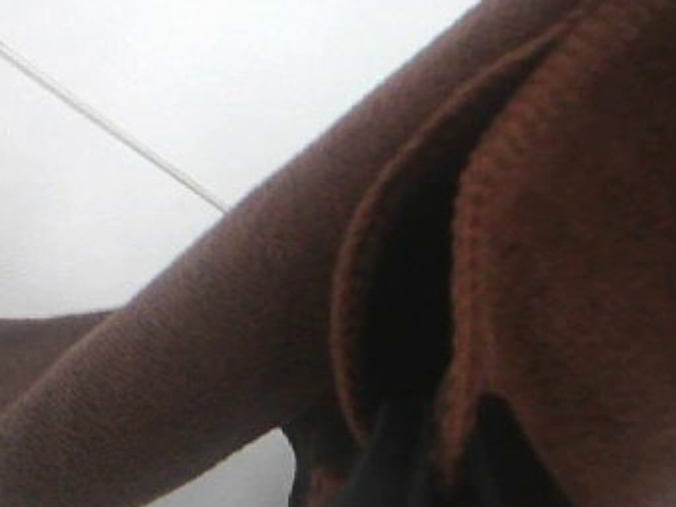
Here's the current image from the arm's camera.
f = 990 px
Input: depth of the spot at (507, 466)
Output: approximately 9.8 cm
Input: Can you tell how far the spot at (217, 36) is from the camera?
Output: approximately 42.7 cm
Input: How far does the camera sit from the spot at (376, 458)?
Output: approximately 10.0 cm
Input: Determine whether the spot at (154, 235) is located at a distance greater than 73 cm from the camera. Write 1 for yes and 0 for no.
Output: 0
